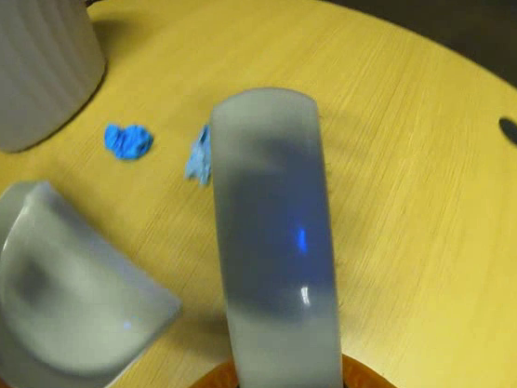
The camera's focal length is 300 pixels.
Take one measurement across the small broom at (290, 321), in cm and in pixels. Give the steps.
Actual size ≈ 3.5 cm
Edges: (228, 327), (338, 318)
Apparent size = √((338 − 228)² + (327 − 318)²) = 110 px
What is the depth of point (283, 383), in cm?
8.5
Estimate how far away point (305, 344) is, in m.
0.09
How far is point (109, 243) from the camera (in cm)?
19.5
